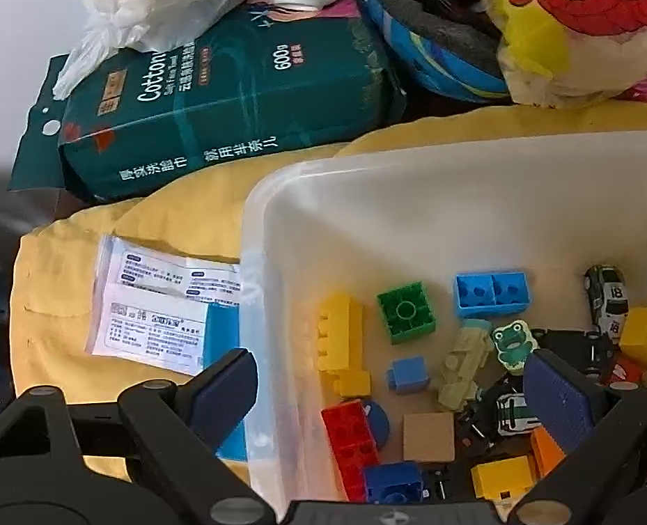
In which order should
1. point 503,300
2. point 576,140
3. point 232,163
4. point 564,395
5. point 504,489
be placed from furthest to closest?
point 232,163
point 503,300
point 504,489
point 576,140
point 564,395

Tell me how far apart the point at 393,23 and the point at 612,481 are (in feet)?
1.157

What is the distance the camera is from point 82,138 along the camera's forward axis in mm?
350

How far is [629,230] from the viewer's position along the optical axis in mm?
285

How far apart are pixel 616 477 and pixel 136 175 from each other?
383 millimetres

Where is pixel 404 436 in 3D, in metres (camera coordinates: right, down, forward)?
(0.044, 0.098, 0.276)

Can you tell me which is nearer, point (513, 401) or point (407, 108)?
point (513, 401)

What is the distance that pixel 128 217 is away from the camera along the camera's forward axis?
0.345 metres

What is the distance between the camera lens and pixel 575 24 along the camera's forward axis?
25.3 centimetres

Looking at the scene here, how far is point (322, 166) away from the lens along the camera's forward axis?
0.235 metres

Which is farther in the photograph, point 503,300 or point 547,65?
point 503,300

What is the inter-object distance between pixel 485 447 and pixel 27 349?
0.318m

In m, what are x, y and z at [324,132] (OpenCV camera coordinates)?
(0.000, -0.095, 0.373)

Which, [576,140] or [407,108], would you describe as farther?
[407,108]

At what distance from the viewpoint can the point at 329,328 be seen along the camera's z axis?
31.2 centimetres

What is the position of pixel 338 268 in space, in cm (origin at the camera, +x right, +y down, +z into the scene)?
(0.8, 0.3, 29.6)

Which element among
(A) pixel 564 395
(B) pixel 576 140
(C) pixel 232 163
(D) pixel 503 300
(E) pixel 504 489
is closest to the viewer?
(A) pixel 564 395

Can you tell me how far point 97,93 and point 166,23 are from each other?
0.077 metres

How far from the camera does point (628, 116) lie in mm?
294

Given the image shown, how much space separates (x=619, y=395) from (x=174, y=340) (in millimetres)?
282

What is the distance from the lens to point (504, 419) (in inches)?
11.19

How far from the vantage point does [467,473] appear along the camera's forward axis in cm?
27.7

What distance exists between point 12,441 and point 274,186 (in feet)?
0.570
